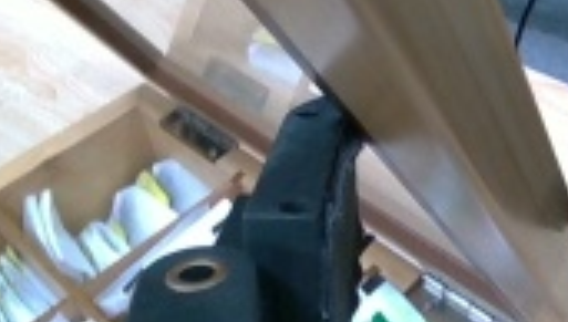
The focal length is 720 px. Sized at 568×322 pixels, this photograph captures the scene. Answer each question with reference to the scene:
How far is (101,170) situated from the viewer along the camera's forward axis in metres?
0.326

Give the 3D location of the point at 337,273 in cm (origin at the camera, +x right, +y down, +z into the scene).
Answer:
(0.6, 1.2, 7.8)

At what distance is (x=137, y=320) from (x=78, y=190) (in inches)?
10.49

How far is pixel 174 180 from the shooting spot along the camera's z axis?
320 mm

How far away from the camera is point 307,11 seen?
0.071 metres

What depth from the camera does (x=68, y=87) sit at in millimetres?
468

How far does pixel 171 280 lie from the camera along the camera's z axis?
0.071 meters

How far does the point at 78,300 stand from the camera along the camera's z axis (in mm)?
255

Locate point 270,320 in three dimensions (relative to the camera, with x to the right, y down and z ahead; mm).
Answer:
(-1, 16, 75)

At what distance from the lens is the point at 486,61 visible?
75 millimetres

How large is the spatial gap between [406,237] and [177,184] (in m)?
0.117

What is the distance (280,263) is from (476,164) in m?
0.026

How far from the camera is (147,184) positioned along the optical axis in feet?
1.071

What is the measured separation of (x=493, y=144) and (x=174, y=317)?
4.0cm

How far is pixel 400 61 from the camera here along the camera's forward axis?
0.068 m

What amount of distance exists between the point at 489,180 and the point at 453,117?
13mm

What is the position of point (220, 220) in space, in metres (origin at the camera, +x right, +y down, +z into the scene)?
(-0.022, 0.021, 0.276)
